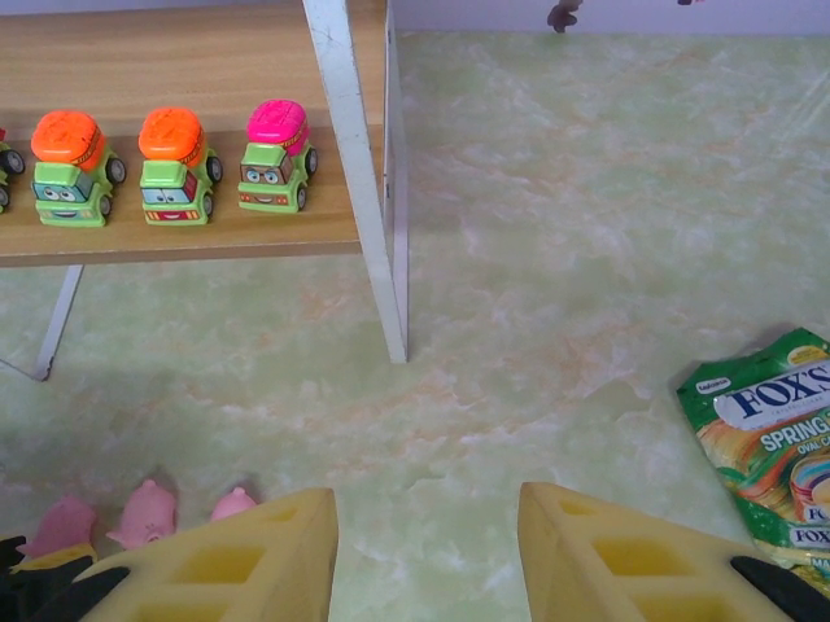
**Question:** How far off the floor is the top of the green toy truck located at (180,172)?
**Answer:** 196 mm

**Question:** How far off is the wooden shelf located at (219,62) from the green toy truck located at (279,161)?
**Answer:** 128 mm

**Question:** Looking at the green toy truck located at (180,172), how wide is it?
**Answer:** 38 mm

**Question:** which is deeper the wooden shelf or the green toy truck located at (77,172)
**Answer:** the wooden shelf

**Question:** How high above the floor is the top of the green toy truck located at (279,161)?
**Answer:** 195 mm

